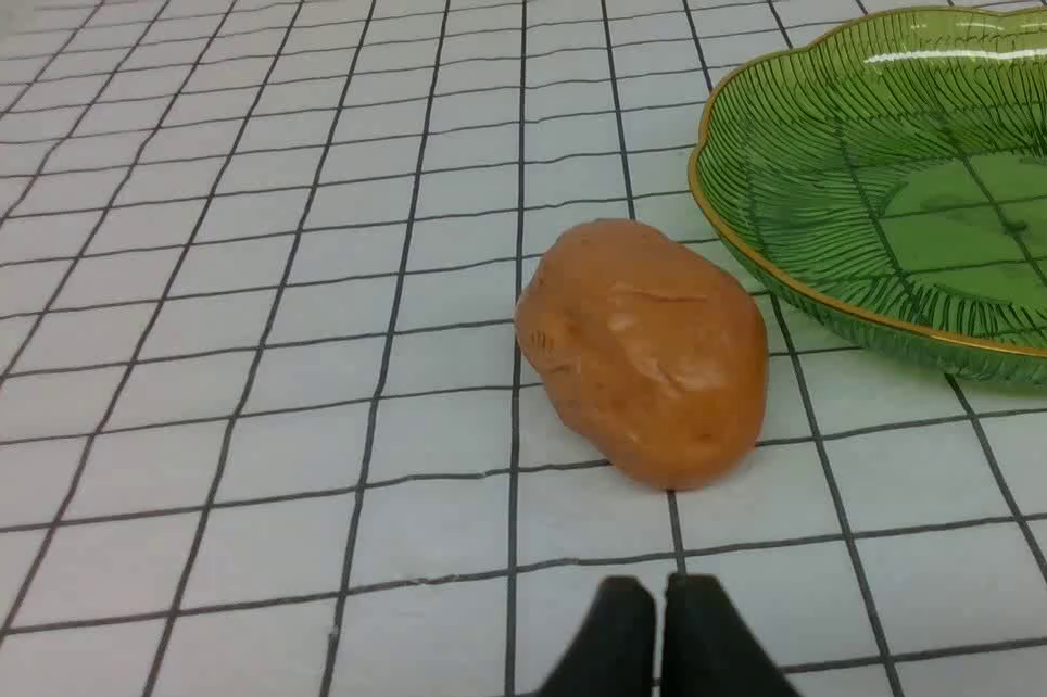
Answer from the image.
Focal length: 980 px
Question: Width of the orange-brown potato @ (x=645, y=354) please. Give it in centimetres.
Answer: 8.3 centimeters.

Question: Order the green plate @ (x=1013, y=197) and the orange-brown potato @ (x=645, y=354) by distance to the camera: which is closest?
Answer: The orange-brown potato.

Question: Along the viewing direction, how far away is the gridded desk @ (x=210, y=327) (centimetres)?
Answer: 37.1 centimeters.

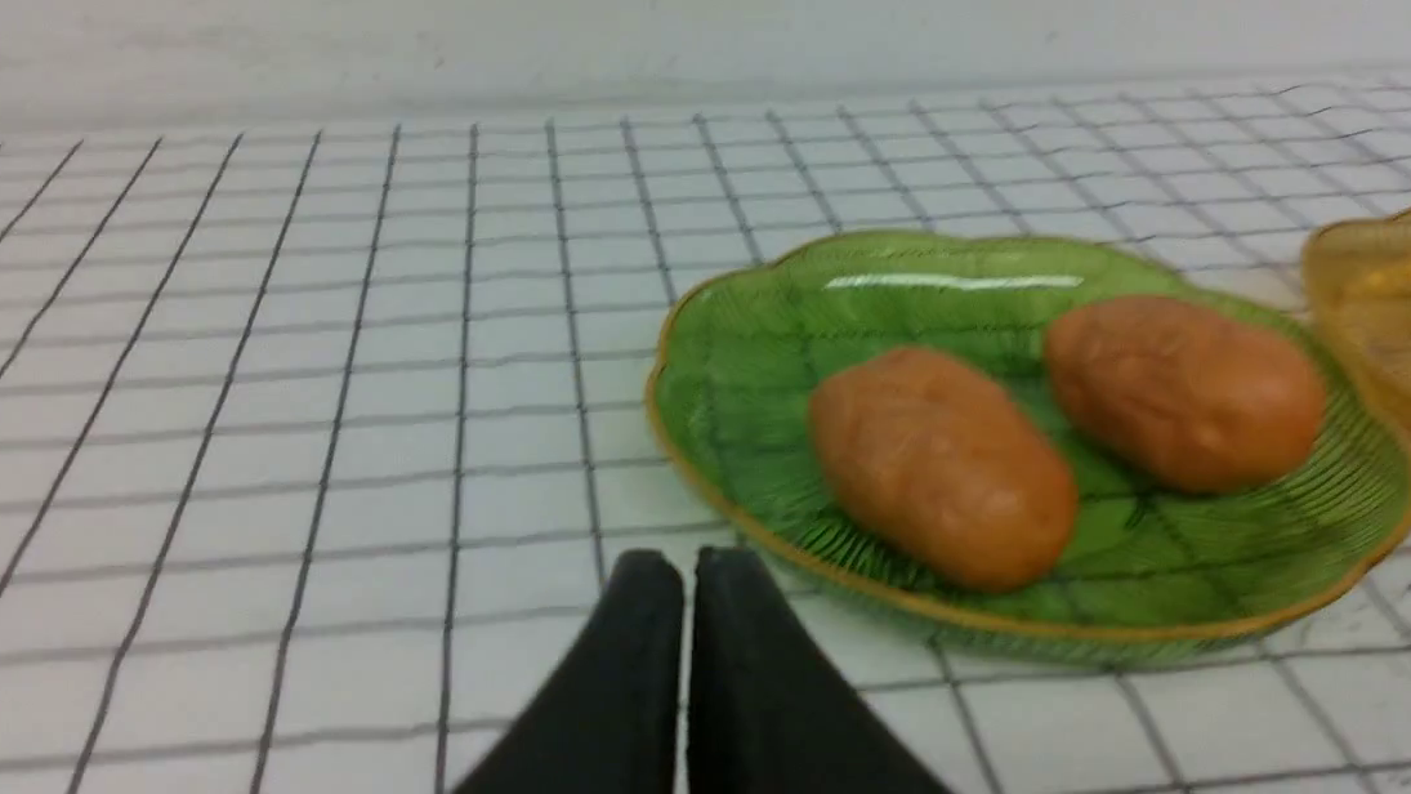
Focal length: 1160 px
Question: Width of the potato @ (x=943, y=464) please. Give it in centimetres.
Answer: 6.2 centimeters.

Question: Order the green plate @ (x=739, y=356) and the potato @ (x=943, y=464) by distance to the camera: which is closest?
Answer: The potato.

